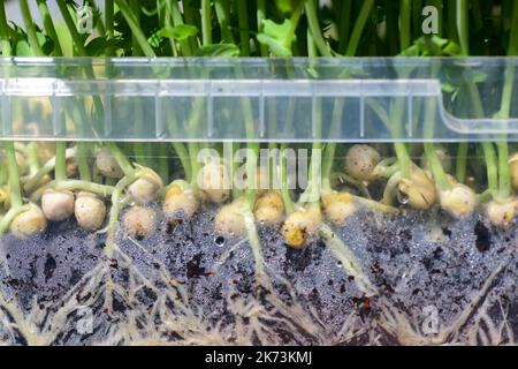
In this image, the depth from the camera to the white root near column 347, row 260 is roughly 31cm.
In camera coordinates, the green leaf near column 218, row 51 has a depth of 30cm.
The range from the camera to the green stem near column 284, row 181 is 31cm.
